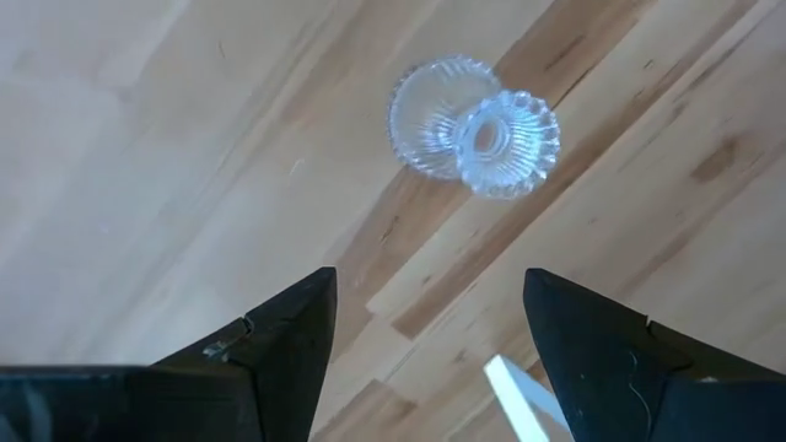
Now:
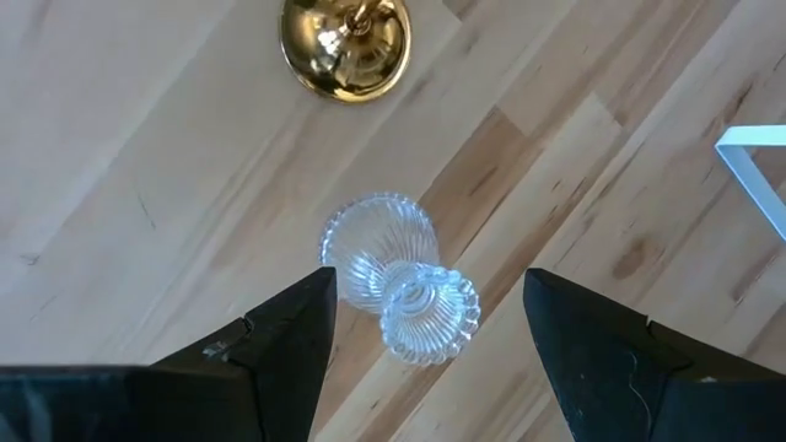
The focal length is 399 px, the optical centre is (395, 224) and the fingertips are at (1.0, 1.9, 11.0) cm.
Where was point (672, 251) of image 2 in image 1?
[769, 158]
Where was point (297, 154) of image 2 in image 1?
[367, 11]
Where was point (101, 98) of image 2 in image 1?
out of view
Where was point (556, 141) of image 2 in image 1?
[653, 13]
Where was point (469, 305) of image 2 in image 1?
[548, 139]
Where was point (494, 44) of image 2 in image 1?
out of view
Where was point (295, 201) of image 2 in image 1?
[364, 61]
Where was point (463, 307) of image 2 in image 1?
[541, 143]
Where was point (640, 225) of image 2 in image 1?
[735, 122]
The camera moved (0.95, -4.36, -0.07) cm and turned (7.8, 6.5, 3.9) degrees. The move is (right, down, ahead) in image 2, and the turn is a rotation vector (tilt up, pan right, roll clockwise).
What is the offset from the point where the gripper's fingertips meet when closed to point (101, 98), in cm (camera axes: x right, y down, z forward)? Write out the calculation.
In image 1: out of view, so can't triangulate
Depth by eye: about 18.3 cm
Right of the camera: about -13.7 cm
Down from the camera: about -5.8 cm
From the fingertips = (right, down, depth) - fingertips = (-13.7, -5.8, 18.3) - (1.0, 1.9, 11.0) = (-14.7, -7.7, 7.3) cm
If I closed now, would that point be between the fingertips? no
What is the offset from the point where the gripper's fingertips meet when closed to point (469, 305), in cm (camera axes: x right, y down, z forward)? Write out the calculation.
In image 1: (548, 139)
Lens distortion: small
Corrected for the turn = (548, 139) rotated by (-7.8, -6.5, -3.9) degrees = (492, 188)
Parallax in y = 188 - 305 = -117 px
Pixels from centre = 188 - 224 = -36 px
Depth = (focal length * move down - pixels from centre * move ahead) / parallax = (399 * (-4.36) - (-36) * (-0.07)) / (-117) = (-1739.64 - 2.52) / (-117) = -1742.16 / (-117) = 14.9 cm
Right of the camera = (x - centre x) * depth / focal length = (469 - 395) * 14.9 / 399 = 2.8 cm
Down from the camera = (y - centre y) * depth / focal length = (305 - 224) * 14.9 / 399 = 3.0 cm
From the fingertips = (right, down, depth) - fingertips = (2.8, 3.0, 14.9) - (1.0, 1.9, 11.0) = (1.8, 1.1, 3.9) cm
If I closed now, would that point be between the fingertips? no
